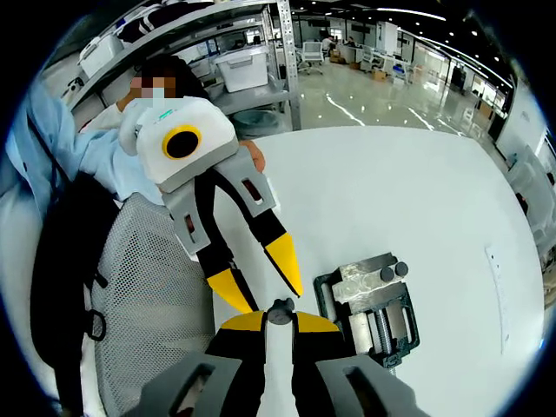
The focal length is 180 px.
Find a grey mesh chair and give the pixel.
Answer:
[148,291]

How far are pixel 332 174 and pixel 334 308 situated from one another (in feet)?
0.822

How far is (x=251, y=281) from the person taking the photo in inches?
10.06

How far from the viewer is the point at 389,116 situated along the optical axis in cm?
184.5

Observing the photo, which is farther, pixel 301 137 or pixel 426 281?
pixel 301 137

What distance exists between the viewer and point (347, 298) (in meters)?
0.186

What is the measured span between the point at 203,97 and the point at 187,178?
0.925 metres

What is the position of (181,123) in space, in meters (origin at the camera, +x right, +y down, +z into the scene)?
(-0.062, -0.061, 0.090)

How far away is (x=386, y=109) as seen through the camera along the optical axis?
1954 millimetres

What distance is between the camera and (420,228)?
26.3cm

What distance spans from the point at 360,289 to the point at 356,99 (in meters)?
2.931

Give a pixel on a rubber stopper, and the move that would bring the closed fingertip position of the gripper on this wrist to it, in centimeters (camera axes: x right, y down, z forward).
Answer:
[280, 307], offset (-0.4, -0.3, -1.0)

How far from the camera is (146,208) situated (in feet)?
0.703

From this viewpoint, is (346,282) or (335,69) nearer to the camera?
(346,282)

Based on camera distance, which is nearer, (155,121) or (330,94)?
(155,121)

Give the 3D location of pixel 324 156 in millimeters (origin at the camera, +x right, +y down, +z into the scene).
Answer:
(97, -143, 380)

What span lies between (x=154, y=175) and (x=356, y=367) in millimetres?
159

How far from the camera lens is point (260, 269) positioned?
0.867ft

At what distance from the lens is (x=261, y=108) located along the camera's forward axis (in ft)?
4.202

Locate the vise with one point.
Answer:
[382, 324]
